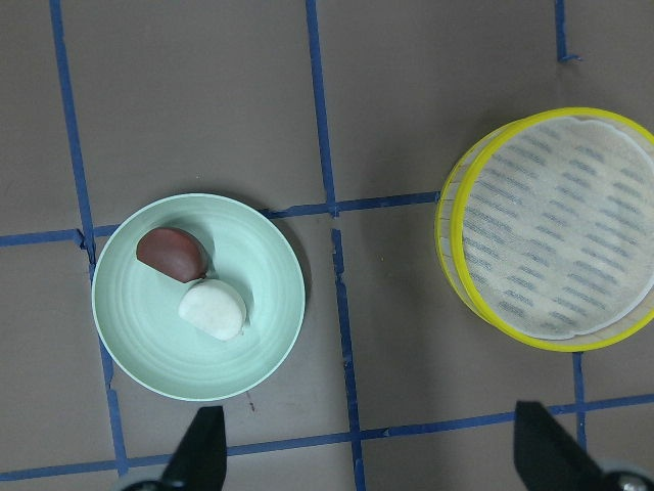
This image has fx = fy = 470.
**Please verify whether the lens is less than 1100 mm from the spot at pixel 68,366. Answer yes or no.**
Yes

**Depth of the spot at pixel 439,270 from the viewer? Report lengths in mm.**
489 mm

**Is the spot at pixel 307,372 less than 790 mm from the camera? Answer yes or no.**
Yes

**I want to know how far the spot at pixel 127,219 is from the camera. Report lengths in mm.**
443 mm

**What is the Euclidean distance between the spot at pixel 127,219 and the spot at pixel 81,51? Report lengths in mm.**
171 mm

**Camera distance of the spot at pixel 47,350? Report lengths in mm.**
478 mm

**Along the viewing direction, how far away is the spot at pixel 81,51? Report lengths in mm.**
456 mm

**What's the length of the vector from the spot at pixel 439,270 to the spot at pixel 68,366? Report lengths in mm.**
391 mm

